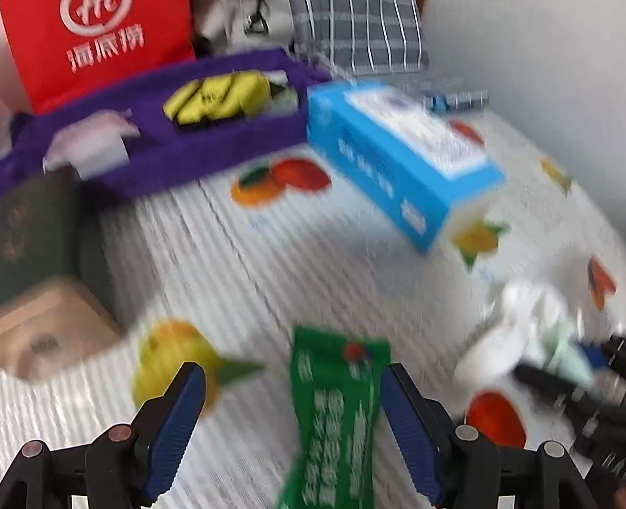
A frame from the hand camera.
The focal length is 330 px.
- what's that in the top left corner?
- It's a red bag with a white logo and white Chinese characters on it.
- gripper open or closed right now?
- Open.
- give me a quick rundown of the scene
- A gripper is over a cluttered table with a white, fruit-printed cover, and a green packet lies between its jaws. Further back there's a blue and white box and a purple tray with a yellow and black item in it, with a red bag behind. A dark box sits on the left and something white and crumpled is on the right.
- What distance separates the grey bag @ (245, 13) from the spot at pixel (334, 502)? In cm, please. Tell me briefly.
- 52.1 centimetres
